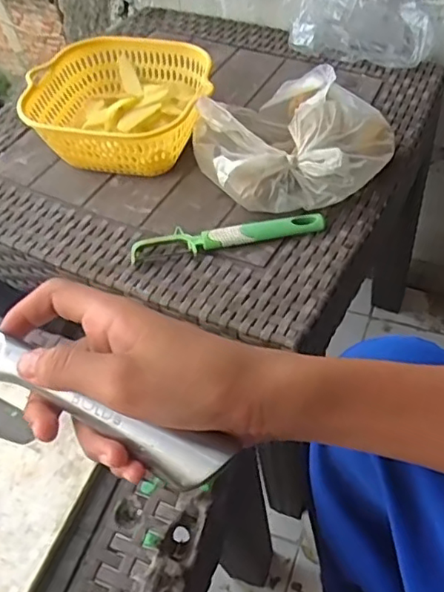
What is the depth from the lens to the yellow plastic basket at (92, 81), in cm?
58.9
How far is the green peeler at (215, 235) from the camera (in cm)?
51.3
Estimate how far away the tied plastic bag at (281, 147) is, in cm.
54.5
